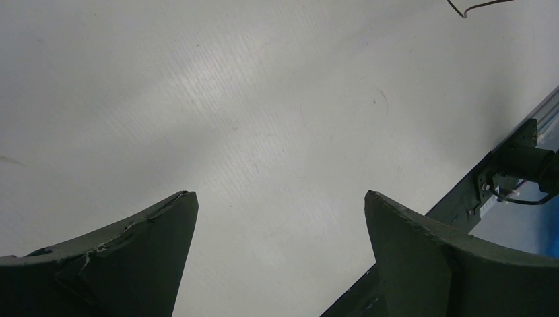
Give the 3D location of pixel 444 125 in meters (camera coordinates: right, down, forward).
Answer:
(0.251, -0.050, 0.438)

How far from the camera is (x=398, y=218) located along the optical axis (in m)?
0.105

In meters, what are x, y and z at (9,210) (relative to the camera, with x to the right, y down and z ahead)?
(-0.206, 0.040, 0.222)

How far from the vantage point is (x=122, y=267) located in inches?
3.21

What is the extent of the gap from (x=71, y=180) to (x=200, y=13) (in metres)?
0.174

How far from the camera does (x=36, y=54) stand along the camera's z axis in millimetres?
209

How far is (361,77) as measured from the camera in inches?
13.54

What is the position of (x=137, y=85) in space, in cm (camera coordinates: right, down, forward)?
(-11.7, -6.0, 24.2)

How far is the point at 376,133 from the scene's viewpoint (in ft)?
1.236

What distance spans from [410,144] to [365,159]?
0.084 metres

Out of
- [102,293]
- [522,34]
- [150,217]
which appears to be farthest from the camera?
[522,34]

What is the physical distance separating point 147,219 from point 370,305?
462 millimetres

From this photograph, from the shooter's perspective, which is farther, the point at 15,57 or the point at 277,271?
the point at 277,271

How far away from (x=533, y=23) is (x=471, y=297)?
61.9cm

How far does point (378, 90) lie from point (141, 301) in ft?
1.119

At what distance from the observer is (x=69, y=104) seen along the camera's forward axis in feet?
0.734

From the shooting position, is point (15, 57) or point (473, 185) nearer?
point (15, 57)

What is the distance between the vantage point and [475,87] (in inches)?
17.73

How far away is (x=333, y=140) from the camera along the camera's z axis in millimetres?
348

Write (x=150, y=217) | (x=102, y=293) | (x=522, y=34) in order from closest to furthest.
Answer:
(x=102, y=293)
(x=150, y=217)
(x=522, y=34)

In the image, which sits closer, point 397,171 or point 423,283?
point 423,283

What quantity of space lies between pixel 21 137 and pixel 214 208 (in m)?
0.164

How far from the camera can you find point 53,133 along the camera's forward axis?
0.224 metres
